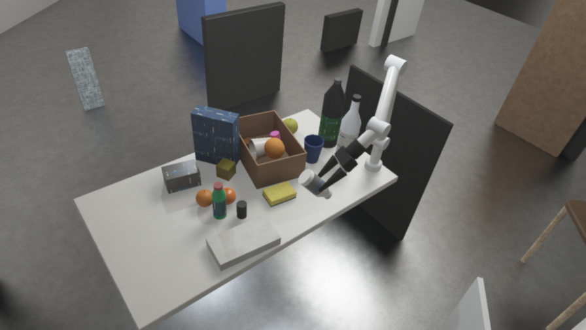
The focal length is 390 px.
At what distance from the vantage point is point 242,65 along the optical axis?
2.766 meters

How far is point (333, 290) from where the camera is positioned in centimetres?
185.0

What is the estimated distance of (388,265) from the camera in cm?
198.2

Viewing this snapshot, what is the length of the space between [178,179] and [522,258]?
5.987 ft

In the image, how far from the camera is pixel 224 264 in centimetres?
116.5

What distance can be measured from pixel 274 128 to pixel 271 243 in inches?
23.73

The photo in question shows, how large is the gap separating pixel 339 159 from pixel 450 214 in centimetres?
136.4

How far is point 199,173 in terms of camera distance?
1.400 metres

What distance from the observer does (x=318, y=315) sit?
5.744 ft

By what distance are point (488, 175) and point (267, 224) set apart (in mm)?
1904

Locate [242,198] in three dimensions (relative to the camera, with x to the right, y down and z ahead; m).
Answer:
(-0.185, 0.123, 1.409)

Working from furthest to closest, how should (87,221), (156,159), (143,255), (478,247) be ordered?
(156,159) > (478,247) > (87,221) > (143,255)

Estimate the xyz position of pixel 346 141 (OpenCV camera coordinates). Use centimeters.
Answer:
(21.2, -9.4, 152.1)

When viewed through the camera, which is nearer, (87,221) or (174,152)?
(87,221)

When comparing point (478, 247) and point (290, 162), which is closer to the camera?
point (290, 162)

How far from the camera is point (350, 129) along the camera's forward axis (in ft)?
4.871

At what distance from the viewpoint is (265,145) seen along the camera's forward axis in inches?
58.14

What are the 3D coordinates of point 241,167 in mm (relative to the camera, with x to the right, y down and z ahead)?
(-204, 9, 1534)

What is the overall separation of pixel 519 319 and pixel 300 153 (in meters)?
1.330

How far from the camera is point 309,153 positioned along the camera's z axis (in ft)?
5.062

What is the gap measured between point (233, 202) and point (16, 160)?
67.92 inches

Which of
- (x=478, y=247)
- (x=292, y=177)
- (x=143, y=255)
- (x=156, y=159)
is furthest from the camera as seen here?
(x=156, y=159)

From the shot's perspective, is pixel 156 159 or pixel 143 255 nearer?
pixel 143 255
